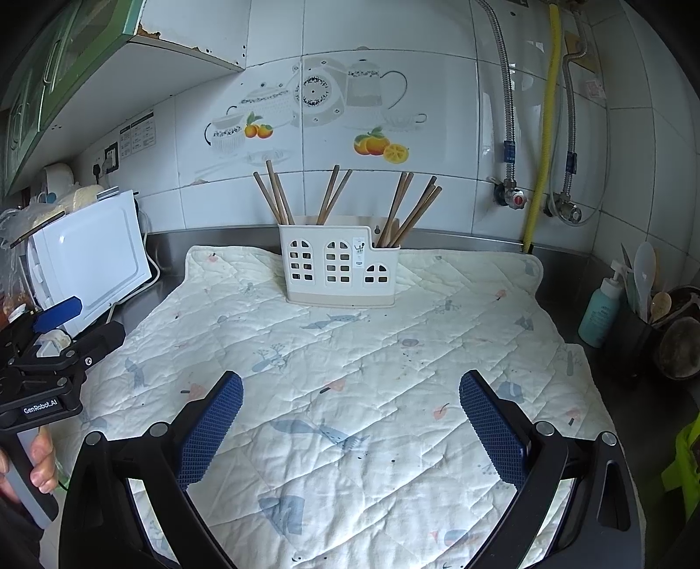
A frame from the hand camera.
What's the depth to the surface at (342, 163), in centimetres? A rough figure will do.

Approximately 46 centimetres.

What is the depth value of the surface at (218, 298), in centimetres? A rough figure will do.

Approximately 49 centimetres.

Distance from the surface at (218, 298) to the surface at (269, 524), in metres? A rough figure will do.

Approximately 0.42 metres.

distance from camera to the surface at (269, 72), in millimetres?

Approximately 375 millimetres.

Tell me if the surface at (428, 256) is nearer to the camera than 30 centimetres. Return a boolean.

False

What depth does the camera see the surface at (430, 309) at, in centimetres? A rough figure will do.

Approximately 45 centimetres.

